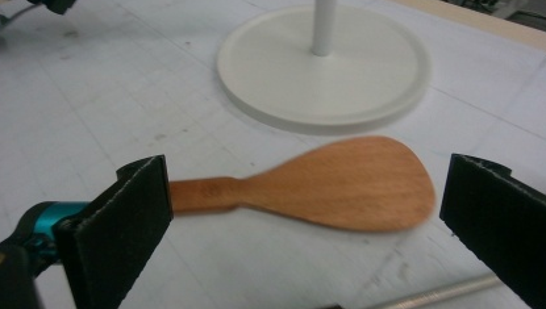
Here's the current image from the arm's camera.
(1) Which one is farther, camera-wise: the wooden spatula at (338, 184) or the spot at (83, 37)? Tell me briefly.
Solution: I'd go with the spot at (83, 37).
(2) Distance of the spot at (113, 292) from the lens? Answer in m. Round it. Tell me briefly.
Solution: 0.06m.
(3) which is nearer, the spot at (246, 137) or the spot at (536, 69)
Tell me briefly.
Solution: The spot at (246, 137) is nearer the lens.
(4) Guess how far the spot at (17, 32) is from the lens. Answer in m. Round it. Tell me briefly.
Solution: Approximately 0.36m.
(5) Say the depth of the spot at (366, 234). Answer in m. Round it. Tell me briefly.
Solution: I'd say 0.17m.
